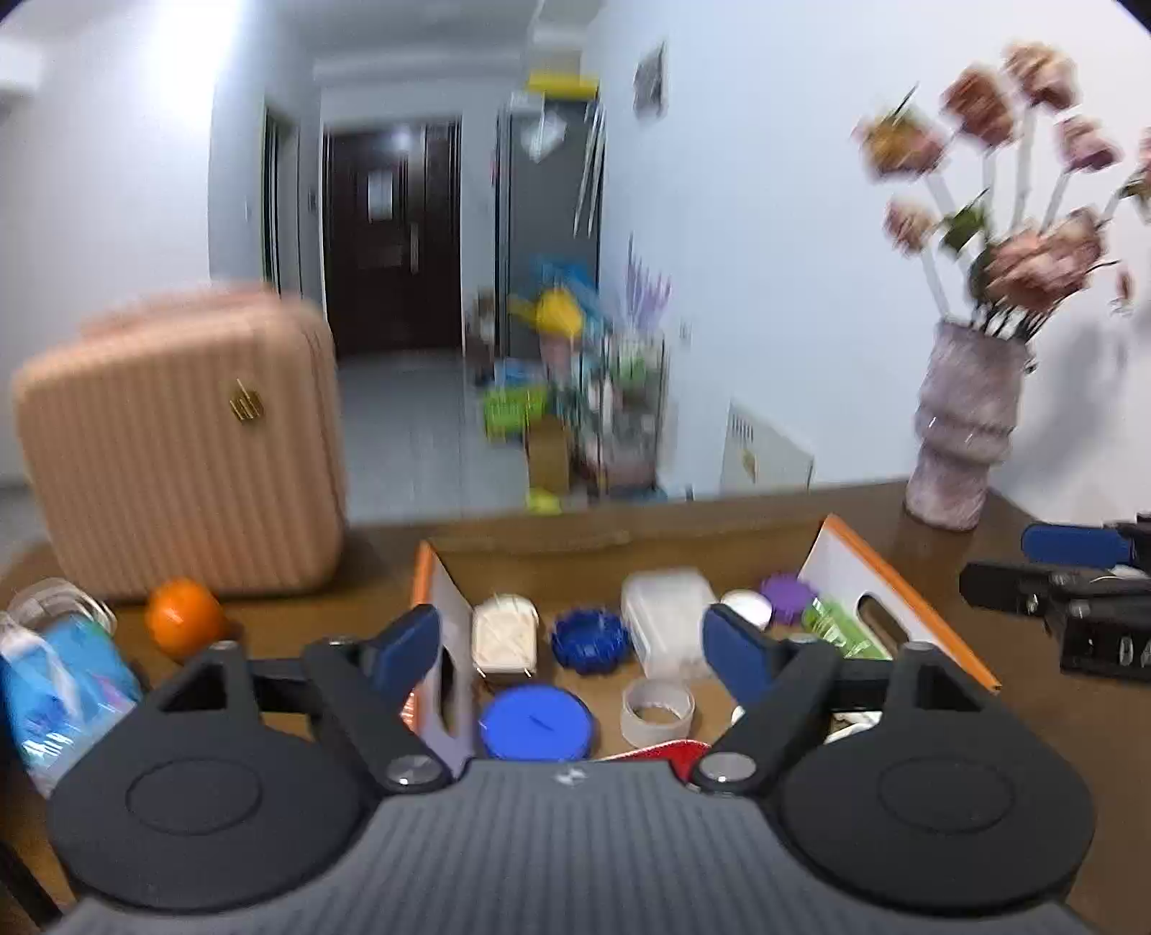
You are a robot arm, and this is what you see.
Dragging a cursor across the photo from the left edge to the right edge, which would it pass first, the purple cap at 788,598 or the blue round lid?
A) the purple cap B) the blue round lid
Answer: B)
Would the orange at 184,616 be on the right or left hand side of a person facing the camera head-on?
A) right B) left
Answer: A)
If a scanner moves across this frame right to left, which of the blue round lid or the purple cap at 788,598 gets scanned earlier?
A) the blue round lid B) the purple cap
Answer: B)
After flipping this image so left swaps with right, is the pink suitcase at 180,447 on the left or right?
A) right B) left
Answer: A)
